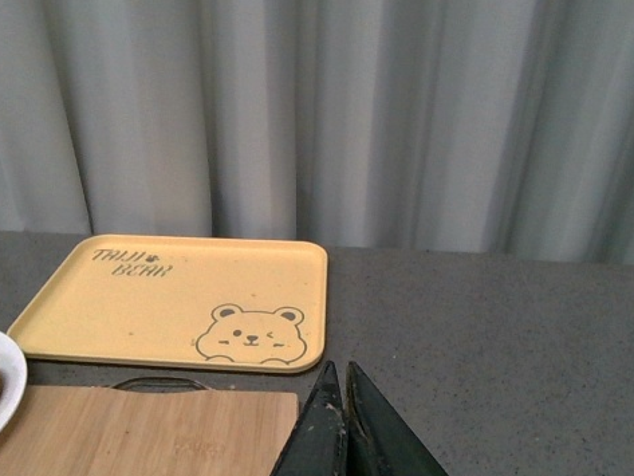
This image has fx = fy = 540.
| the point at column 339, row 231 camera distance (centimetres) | 70.0 |
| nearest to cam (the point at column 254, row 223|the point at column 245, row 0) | point at column 245, row 0 |
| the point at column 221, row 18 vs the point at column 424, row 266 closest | point at column 221, row 18 |
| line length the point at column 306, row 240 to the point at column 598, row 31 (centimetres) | 40.7 |
